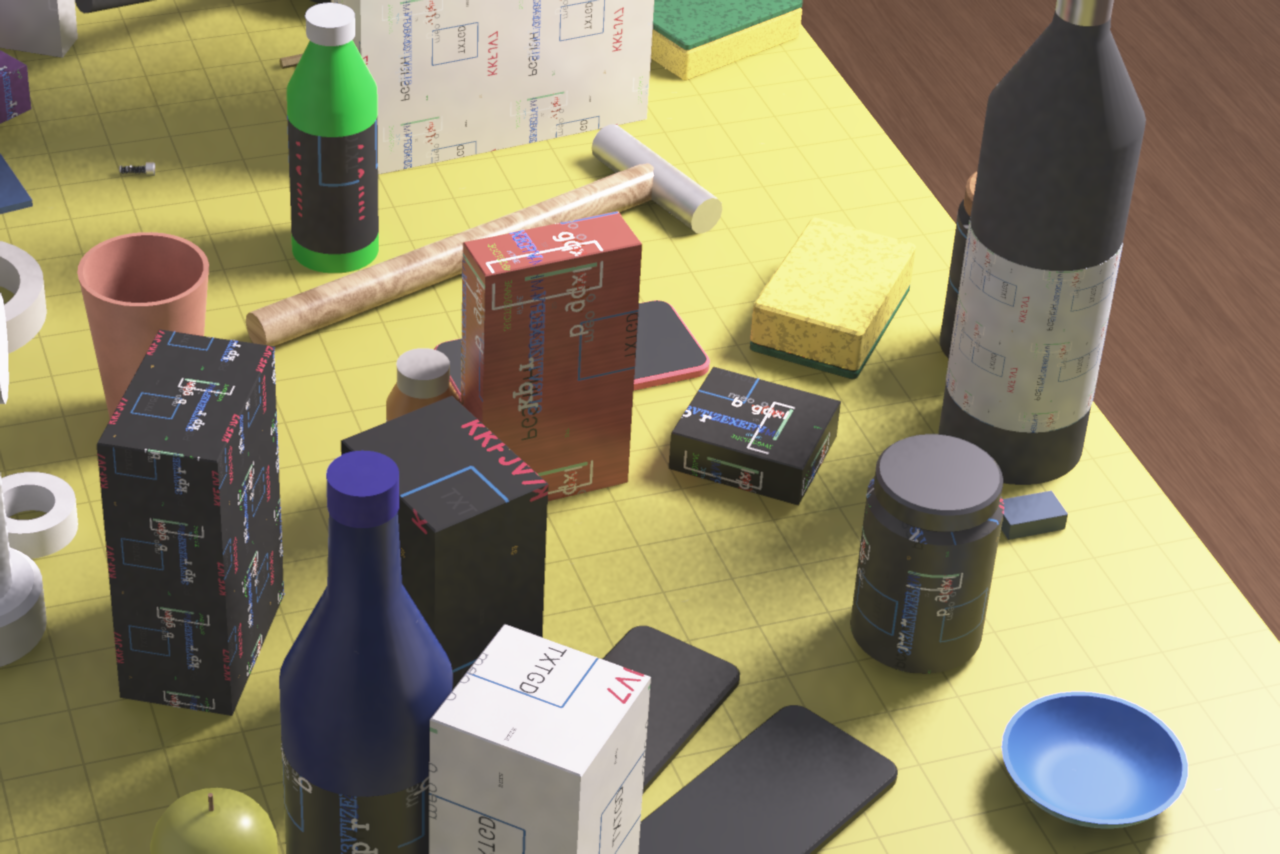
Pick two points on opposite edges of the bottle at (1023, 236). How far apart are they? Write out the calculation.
Actual size ≈ 8.6 cm
Opposite edges: (968, 228), (1120, 251)
Apparent size = √((1120 − 968)² + (251 − 228)²) = 154 px
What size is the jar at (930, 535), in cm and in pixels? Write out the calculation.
Actual size ≈ 13.0 cm
Opposite edges: (912, 672), (944, 436)
Apparent size = √((944 − 912)² + (672 − 436)²) = 238 px
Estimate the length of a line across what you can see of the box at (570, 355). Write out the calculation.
Actual size ≈ 9.9 cm
Opposite edges: (461, 354), (635, 356)
Apparent size = √((635 − 461)² + (356 − 354)²) = 174 px
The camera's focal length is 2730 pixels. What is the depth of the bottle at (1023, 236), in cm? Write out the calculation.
Depth = focal length × actual size / apparent size = 2730 × 8.6 / 154 = 152.5 cm
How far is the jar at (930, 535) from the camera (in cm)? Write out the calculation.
Depth = focal length × actual size / apparent size = 2730 × 13.0 / 238 = 149.1 cm
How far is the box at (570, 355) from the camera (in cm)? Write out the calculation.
Depth = focal length × actual size / apparent size = 2730 × 9.9 / 174 = 155.3 cm
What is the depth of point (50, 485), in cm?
155.2
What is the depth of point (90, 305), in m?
1.55
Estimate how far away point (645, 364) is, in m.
1.69
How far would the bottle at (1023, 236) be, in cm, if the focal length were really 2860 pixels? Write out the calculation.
Depth = focal length × actual size / apparent size = 2860 × 8.6 / 154 = 159.7 cm
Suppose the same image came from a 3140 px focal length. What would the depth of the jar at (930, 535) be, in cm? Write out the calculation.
Depth = focal length × actual size / apparent size = 3140 × 13.0 / 238 = 171.5 cm
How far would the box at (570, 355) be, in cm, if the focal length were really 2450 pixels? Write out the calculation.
Depth = focal length × actual size / apparent size = 2450 × 9.9 / 174 = 139.4 cm
